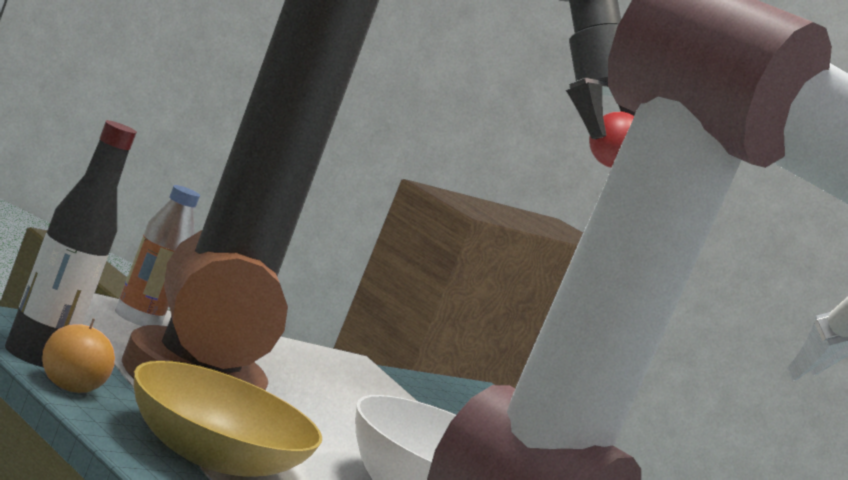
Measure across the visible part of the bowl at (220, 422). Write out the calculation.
True size ≈ 16.1 cm
Edge pixels: (134, 389), (309, 456)
Size in pixels = √((309 - 134)² + (456 - 389)²) = 187 px
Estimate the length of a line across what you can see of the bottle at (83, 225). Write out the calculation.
True size ≈ 23.6 cm
Edge pixels: (32, 364), (121, 124)
Size in pixels = √((121 - 32)² + (364 - 124)²) = 256 px
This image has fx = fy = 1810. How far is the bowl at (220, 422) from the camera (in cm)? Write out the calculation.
Distance from the camera = focal length · true size / size in pixels = 1810 · 16.1 / 187 = 155.8 cm
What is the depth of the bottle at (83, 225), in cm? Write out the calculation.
Distance from the camera = focal length · true size / size in pixels = 1810 · 23.6 / 256 = 166.9 cm
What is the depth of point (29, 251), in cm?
329.9
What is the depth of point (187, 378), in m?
1.66
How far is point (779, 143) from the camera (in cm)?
121.7
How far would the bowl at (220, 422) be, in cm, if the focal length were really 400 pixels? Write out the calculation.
Distance from the camera = focal length · true size / size in pixels = 400 · 16.1 / 187 = 34.4 cm
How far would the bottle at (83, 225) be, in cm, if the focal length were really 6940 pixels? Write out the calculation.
Distance from the camera = focal length · true size / size in pixels = 6940 · 23.6 / 256 = 639.8 cm
